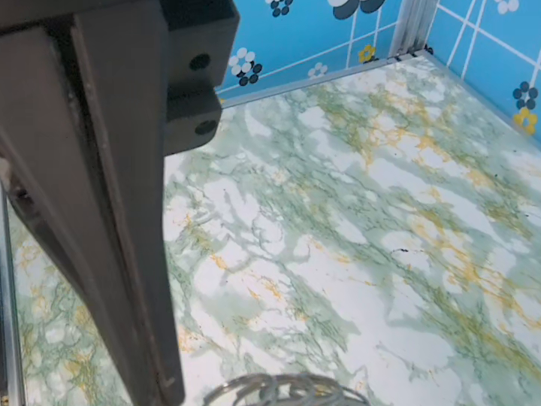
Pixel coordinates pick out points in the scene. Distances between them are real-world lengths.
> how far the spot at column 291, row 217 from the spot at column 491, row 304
0.223 m
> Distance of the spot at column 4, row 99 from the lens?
0.093 m
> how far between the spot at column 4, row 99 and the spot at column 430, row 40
0.949 m
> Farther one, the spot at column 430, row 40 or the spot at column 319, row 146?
the spot at column 430, row 40
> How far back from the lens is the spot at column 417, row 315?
0.587 m
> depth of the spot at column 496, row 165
0.753 m
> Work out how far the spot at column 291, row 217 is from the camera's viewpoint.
0.664 m
